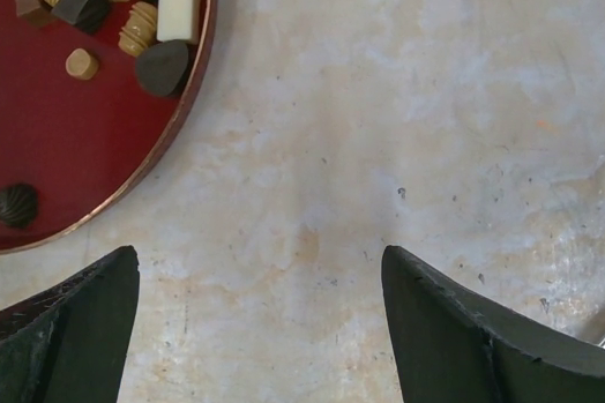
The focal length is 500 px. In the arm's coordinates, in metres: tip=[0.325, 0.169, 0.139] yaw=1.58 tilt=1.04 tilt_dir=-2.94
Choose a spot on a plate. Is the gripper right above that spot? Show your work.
Plate: pixel (13, 124)
Going straight down, the gripper lands at: (337, 257)
Error right in the image ≈ -0.212 m
Error up in the image ≈ 0.088 m
Image right, in the arm's axes = (cos(yaw), sin(yaw)) = (cos(1.58), sin(1.58)) = (-0.009, 1.000)
Image up, in the arm's axes = (-sin(yaw), cos(yaw)) = (-1.000, -0.009)
Move = error right · image right + error up · image up = -0.212 · (-0.009, 1.000) + 0.088 · (-1.000, -0.009) = (-0.086, -0.213) m
New position = tip + move = (0.325, 0.169) + (-0.086, -0.213) = (0.239, -0.044) m
Length of the move = √((-0.086)² + (-0.213)²) = 0.230 m
Lined up (within 0.02 m)? 0.230 ≥ 0.02, so no
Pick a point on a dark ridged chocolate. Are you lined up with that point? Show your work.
Dark ridged chocolate: pixel (16, 199)
Going straight down, the gripper lands at: (337, 257)
Error right in the image ≈ -0.197 m
Error up in the image ≈ 0.036 m
Image right, in the arm's axes = (cos(yaw), sin(yaw)) = (cos(1.58), sin(1.58)) = (-0.009, 1.000)
Image up, in the arm's axes = (-sin(yaw), cos(yaw)) = (-1.000, -0.009)
Move = error right · image right + error up · image up = -0.197 · (-0.009, 1.000) + 0.036 · (-1.000, -0.009) = (-0.034, -0.197) m
New position = tip + move = (0.325, 0.169) + (-0.034, -0.197) = (0.291, -0.028) m
Length of the move = √((-0.034)² + (-0.197)²) = 0.200 m
Lined up (within 0.02 m)? 0.200 ≥ 0.02, so no
